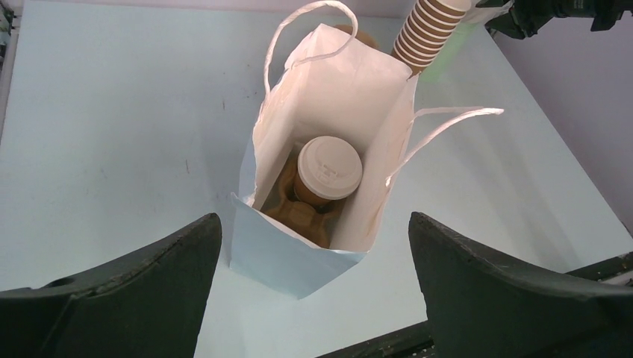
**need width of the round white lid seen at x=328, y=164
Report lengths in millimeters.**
Around 87 mm, I'd say.

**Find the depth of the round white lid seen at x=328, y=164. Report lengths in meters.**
0.423 m, roughly.

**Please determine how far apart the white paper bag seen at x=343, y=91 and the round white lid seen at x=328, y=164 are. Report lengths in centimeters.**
It's about 9.5 cm.

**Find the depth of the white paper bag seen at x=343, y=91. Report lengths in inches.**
I'd say 15.4 in.

